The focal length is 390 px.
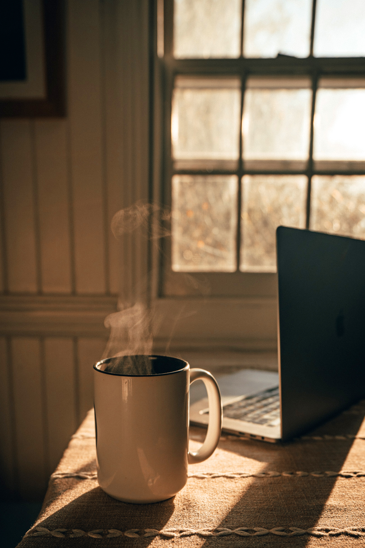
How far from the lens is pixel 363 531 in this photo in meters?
0.41

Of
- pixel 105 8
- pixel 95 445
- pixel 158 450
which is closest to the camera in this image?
pixel 158 450

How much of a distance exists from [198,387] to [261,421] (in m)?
0.22

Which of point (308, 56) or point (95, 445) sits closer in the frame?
point (95, 445)

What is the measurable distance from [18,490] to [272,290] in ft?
4.09

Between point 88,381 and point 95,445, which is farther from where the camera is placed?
point 88,381

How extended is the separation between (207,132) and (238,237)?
41 centimetres

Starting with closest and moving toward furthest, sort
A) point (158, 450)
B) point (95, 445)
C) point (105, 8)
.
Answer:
point (158, 450)
point (95, 445)
point (105, 8)

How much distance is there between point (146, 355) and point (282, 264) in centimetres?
25

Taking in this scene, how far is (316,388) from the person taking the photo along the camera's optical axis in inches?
26.2

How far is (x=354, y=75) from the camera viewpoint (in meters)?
1.44

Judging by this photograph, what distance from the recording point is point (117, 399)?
45cm

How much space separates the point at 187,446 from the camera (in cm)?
48

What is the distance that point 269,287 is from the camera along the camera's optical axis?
1.48m

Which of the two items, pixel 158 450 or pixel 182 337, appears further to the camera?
pixel 182 337

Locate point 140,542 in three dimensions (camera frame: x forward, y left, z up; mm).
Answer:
(393, 42, -272)

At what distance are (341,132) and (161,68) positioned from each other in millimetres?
704

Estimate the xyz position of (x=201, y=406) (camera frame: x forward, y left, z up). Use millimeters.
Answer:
(730, -36, -249)

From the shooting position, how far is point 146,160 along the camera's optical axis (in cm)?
139

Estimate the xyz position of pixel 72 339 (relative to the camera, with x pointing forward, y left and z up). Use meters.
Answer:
(1.46, 0.41, -0.24)

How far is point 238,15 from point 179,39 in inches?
9.1

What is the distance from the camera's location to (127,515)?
0.44 meters

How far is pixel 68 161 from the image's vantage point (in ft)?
4.69
